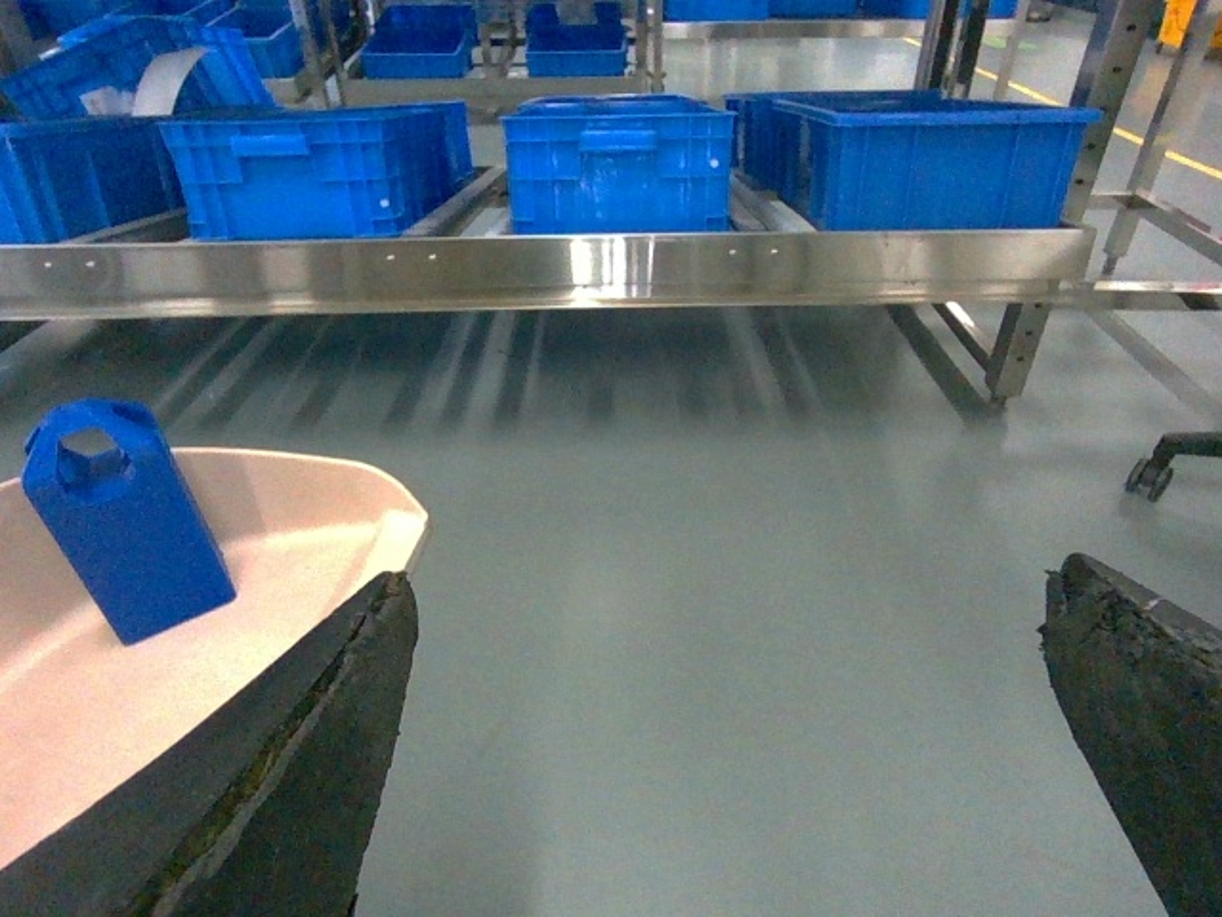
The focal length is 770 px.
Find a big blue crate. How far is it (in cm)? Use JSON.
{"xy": [617, 163], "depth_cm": 110.4}
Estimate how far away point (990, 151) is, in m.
1.061
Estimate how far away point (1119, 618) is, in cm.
8.6
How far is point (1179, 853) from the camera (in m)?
0.080
